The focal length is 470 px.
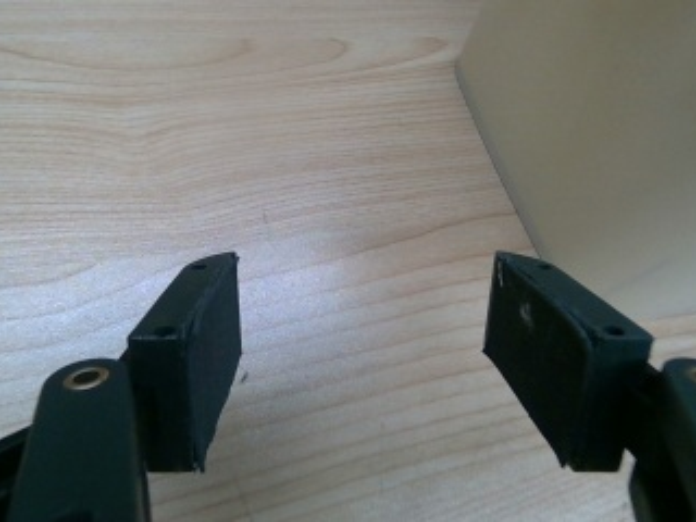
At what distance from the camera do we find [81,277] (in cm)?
13.0

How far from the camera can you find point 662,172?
131 millimetres

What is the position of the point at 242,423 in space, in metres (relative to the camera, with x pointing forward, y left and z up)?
(0.123, 0.028, -0.043)

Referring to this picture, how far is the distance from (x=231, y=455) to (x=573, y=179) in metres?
0.135

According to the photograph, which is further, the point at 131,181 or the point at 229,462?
the point at 131,181

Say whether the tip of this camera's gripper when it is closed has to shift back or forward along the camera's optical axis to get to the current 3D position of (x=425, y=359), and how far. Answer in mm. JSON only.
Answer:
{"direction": "forward", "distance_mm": 31}

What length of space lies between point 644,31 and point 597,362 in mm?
104

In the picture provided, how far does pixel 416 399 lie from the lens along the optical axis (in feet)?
0.454

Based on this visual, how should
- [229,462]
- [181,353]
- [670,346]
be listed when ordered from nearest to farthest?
1. [181,353]
2. [229,462]
3. [670,346]

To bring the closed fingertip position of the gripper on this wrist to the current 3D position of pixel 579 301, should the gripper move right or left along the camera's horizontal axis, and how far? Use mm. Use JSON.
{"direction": "right", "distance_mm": 36}

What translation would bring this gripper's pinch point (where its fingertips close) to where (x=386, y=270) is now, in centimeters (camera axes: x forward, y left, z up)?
(4.2, -1.0, 0.4)

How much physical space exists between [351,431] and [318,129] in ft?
0.358

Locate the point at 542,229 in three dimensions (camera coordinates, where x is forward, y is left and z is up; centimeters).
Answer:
(17.5, -7.0, 1.1)

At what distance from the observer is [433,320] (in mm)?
152

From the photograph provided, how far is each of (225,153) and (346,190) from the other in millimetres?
45

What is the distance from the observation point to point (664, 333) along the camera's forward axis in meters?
0.172

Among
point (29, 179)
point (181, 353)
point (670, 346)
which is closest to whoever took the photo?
point (181, 353)

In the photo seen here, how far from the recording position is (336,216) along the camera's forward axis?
0.531 ft

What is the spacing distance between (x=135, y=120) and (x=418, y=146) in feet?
0.345

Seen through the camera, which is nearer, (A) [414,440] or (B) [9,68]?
(A) [414,440]

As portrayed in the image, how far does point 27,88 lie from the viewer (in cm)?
15.5

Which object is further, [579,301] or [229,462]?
[229,462]

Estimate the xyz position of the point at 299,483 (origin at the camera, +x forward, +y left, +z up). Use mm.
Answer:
(120, 13, -57)

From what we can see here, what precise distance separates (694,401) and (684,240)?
0.087 metres

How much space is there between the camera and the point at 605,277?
15.6cm

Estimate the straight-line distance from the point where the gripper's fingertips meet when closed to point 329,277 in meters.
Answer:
0.037

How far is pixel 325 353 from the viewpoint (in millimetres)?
138
